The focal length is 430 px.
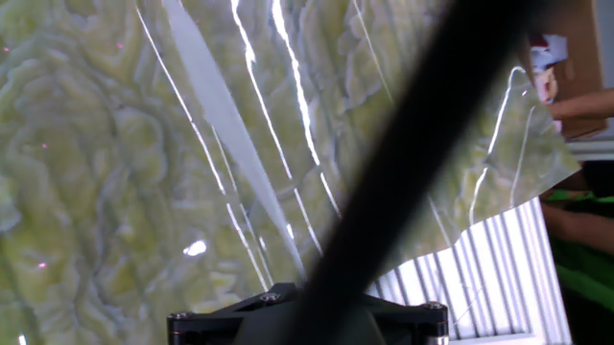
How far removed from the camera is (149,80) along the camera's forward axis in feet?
1.782

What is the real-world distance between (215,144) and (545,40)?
66.53 inches

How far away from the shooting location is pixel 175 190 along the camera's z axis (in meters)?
0.561

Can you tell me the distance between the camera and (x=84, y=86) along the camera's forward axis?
516 mm

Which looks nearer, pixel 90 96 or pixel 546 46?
pixel 90 96

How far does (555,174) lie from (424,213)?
0.743 ft

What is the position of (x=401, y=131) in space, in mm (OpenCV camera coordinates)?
(147, -76, 702)

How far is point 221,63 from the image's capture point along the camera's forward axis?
579mm

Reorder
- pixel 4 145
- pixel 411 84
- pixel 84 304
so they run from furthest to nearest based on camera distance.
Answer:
pixel 411 84 > pixel 84 304 > pixel 4 145

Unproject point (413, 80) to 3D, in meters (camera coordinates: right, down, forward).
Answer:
(0.169, -0.161, 0.709)

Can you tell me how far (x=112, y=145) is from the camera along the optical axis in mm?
531

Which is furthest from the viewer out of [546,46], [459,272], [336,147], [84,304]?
[546,46]

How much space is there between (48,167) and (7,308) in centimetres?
16.6

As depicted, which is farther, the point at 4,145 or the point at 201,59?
the point at 201,59

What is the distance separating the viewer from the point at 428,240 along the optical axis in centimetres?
72.7

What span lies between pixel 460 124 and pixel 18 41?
0.647 meters

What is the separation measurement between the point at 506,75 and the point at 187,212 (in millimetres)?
608

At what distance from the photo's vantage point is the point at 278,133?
61.8 cm

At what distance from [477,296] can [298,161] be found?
0.421m

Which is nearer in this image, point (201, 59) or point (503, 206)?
point (201, 59)

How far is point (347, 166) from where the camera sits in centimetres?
66.7

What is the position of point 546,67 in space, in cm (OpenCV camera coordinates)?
(99.9, -47.2, 184.6)

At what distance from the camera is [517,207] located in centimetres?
81.5
